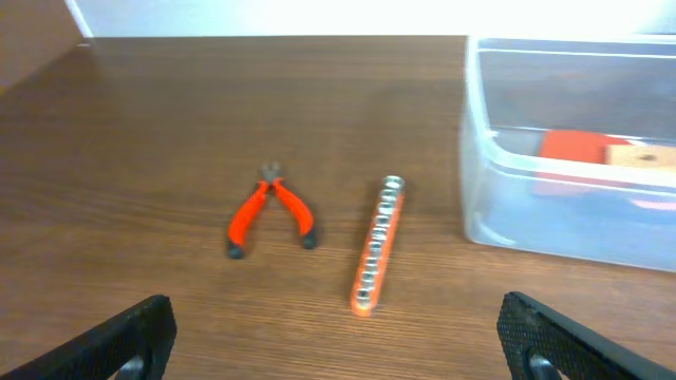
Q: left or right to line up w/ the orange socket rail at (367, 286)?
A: Relative to the gripper, the orange socket rail at (367, 286) is on the right.
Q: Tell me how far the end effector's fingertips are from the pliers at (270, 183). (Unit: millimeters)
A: The straight-line distance between the gripper tips and the pliers at (270, 183) is 240 millimeters.
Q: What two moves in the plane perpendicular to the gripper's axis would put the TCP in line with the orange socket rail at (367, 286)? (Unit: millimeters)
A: In the gripper frame, pointing the fingers straight at the orange socket rail at (367, 286) calls for a shift of 20 millimeters right and 93 millimeters down.
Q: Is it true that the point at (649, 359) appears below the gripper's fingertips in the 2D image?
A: Yes.
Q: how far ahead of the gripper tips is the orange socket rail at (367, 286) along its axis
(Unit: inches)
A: The forward offset of the orange socket rail at (367, 286) from the gripper's fingertips along the gripper's axis is 4.5 inches.
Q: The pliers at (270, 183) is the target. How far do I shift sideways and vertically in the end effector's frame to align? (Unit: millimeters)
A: Aligning the claw with the pliers at (270, 183) in the gripper frame takes 64 millimeters left and 63 millimeters down.
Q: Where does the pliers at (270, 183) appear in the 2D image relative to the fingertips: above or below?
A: The pliers at (270, 183) appears above the fingertips in the 2D image.
